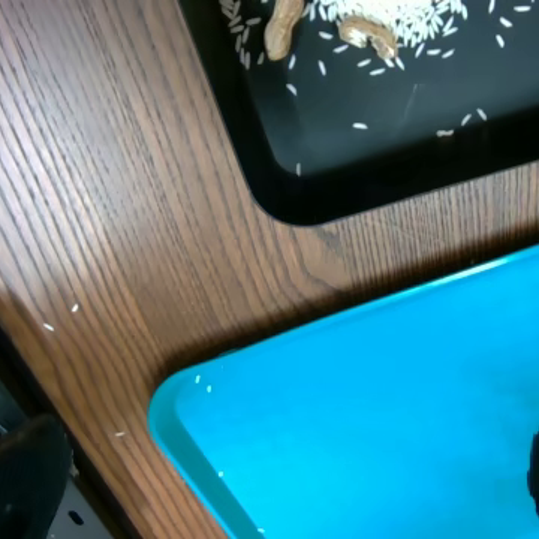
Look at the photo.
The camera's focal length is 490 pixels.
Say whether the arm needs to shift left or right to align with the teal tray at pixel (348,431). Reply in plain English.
My answer: right.
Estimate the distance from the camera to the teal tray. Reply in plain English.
Around 33.0 cm.
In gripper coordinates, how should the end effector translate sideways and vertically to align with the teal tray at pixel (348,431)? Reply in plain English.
Shift 3.2 cm to the right and 17.1 cm down.
